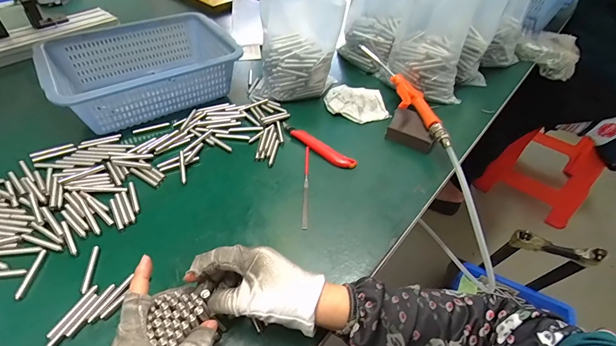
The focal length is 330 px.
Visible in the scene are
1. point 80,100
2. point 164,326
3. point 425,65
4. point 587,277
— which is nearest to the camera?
point 164,326

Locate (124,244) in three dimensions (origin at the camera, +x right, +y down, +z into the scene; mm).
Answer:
(-229, 89, 406)

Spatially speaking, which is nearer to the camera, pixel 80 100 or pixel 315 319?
pixel 315 319

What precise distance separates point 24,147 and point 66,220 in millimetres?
341

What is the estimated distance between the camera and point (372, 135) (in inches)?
23.11

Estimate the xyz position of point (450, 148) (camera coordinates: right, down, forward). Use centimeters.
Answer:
(22.3, -3.8, 51.1)

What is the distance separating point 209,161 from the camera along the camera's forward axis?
51.9 centimetres

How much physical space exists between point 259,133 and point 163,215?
0.206 metres

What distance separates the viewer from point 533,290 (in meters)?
1.043

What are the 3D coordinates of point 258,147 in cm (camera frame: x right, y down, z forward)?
(-8.2, -4.2, 53.8)

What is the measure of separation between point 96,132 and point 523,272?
120.9cm

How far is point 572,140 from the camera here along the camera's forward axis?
1.949 m

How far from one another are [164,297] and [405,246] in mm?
736

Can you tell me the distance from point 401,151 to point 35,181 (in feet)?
1.861

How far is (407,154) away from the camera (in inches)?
22.24

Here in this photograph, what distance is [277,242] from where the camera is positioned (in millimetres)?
418

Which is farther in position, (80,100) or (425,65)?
(425,65)

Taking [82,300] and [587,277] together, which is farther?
[587,277]

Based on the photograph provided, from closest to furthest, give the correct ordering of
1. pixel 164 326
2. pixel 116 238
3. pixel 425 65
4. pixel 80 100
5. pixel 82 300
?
pixel 164 326 → pixel 82 300 → pixel 116 238 → pixel 80 100 → pixel 425 65

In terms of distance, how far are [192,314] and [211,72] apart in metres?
0.433

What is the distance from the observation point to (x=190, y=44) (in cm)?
73.0

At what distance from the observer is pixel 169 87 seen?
57.6 centimetres

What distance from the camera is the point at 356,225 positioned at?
0.440 meters
